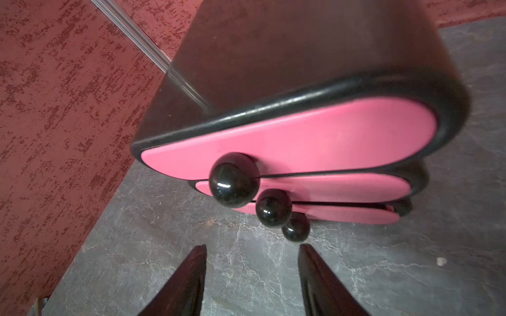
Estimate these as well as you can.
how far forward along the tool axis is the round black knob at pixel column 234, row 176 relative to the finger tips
0.8 inches

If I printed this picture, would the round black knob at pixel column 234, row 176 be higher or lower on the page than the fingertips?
higher

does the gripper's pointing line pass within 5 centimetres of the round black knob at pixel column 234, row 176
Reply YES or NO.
YES

